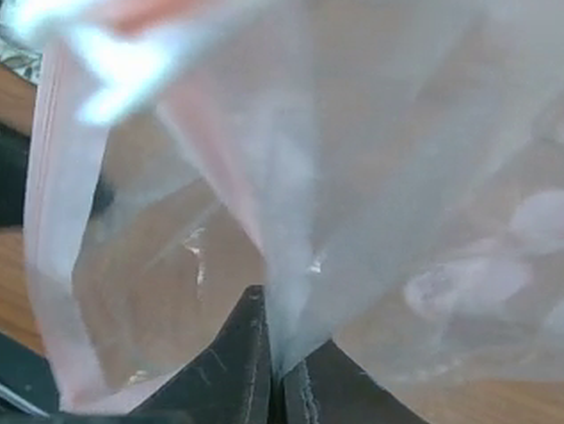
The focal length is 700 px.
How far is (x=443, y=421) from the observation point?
328mm

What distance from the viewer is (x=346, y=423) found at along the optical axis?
7.7cm

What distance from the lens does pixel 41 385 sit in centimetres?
40.0

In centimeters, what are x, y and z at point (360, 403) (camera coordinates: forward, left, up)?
(8.5, -0.9, -2.3)

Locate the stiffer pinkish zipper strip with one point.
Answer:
(52, 246)

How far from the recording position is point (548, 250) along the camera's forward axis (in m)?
0.203

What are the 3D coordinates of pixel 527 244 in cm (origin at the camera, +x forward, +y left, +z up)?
(20.3, -7.2, -1.0)

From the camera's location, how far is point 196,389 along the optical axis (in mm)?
89

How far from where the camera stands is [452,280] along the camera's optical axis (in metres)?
0.208

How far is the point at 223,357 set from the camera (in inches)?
4.04

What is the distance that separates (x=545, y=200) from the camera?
202 mm
